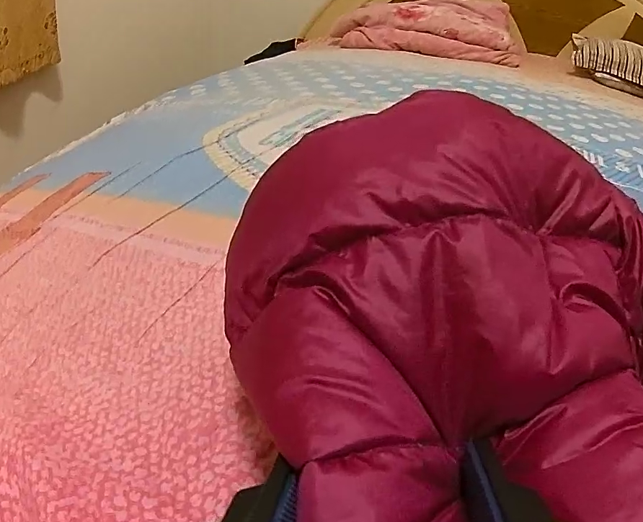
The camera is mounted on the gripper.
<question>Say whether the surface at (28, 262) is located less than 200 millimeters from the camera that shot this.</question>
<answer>no</answer>
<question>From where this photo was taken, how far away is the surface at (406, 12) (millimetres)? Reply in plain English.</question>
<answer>Maybe 1194 millimeters.</answer>
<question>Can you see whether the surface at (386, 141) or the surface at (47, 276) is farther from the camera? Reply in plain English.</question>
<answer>The more distant is the surface at (47, 276).</answer>
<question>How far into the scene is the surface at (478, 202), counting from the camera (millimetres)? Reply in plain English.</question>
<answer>I'd estimate 125 millimeters.</answer>
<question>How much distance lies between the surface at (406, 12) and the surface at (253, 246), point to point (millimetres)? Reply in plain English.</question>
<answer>Estimated: 1328 millimeters.</answer>
